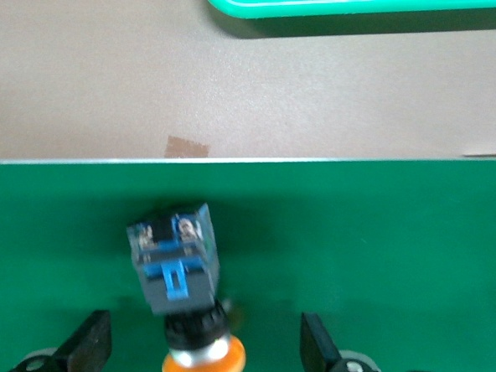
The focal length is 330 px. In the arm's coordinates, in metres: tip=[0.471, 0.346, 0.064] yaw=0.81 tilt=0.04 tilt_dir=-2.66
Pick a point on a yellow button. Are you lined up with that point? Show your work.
Yellow button: at (176, 267)
Spot straight below the gripper: (208, 320)
Error right in the picture ≈ -0.009 m
Error up in the picture ≈ 0.036 m
Picture right, in the arm's axes = (cos(yaw), sin(yaw)) = (cos(0.81), sin(0.81)) = (0.689, 0.724)
Picture up, in the arm's axes = (-sin(yaw), cos(yaw)) = (-0.724, 0.689)
Move = error right * picture right + error up * picture up = -0.009 * (0.689, 0.724) + 0.036 * (-0.724, 0.689) = (-0.032, 0.018) m
Target = tip + move = (0.471, 0.346) + (-0.032, 0.018) = (0.439, 0.364) m
Length of the move = sqrt((-0.032)^2 + 0.018^2) = 0.037 m
Lined up (within 0.02 m)? 0.037 >= 0.02, so no
